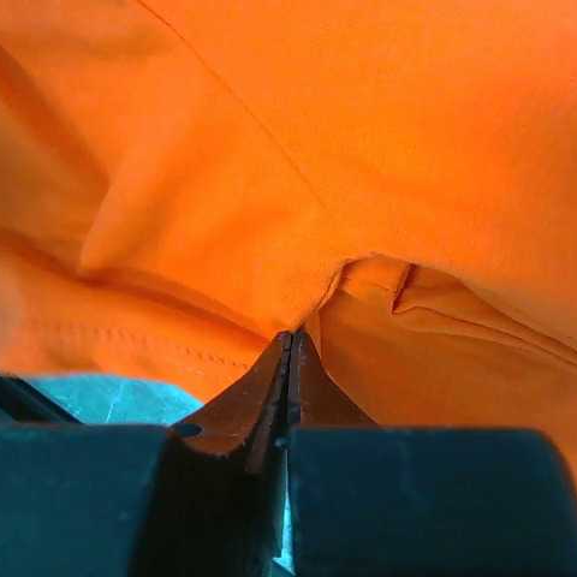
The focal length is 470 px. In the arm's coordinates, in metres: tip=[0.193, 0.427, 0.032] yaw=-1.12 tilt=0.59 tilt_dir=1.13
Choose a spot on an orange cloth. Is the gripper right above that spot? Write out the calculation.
Orange cloth: at (162, 183)
Where the gripper would land: (300, 335)
Error right in the image ≈ -0.043 m
Error up in the image ≈ 0.047 m
Image right, in the arm's axes = (cos(yaw), sin(yaw)) = (cos(-1.12), sin(-1.12)) = (0.436, -0.900)
Image up, in the arm's axes = (-sin(yaw), cos(yaw)) = (0.900, 0.436)
Move = error right * image right + error up * image up = -0.043 * (0.436, -0.900) + 0.047 * (0.900, 0.436) = (0.024, 0.059) m
Goal = tip + move = (0.193, 0.427) + (0.024, 0.059) = (0.217, 0.486) m
Distance to move = sqrt(0.024^2 + 0.059^2) = 0.064 m
Lined up (within 0.02 m)? 0.064 >= 0.02, so no
